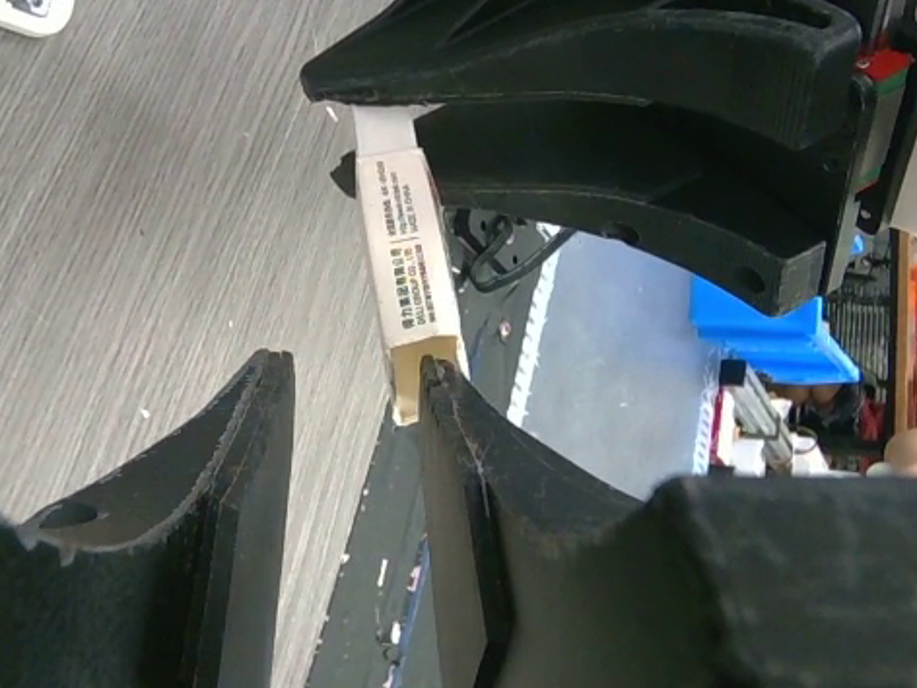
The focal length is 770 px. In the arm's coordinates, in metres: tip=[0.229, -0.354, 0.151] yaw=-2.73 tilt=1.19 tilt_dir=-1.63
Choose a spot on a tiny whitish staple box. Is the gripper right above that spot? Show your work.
Tiny whitish staple box: pixel (410, 263)
Where the gripper would land: (30, 363)
Error right in the picture: about 0.007 m
Error up in the picture: about 0.022 m
Picture right, in the arm's axes = (cos(yaw), sin(yaw)) = (cos(-2.73), sin(-2.73)) = (-0.916, -0.400)
Picture up, in the arm's axes = (-sin(yaw), cos(yaw)) = (0.400, -0.916)
Move = error right * picture right + error up * picture up = 0.007 * (-0.916, -0.400) + 0.022 * (0.400, -0.916) = (0.002, -0.023) m
Goal = tip + move = (0.229, -0.354) + (0.002, -0.023) = (0.231, -0.377) m
Distance to move = sqrt(0.002^2 + (-0.023)^2) = 0.023 m
Lined up (within 0.02 m)? 0.023 >= 0.02, so no
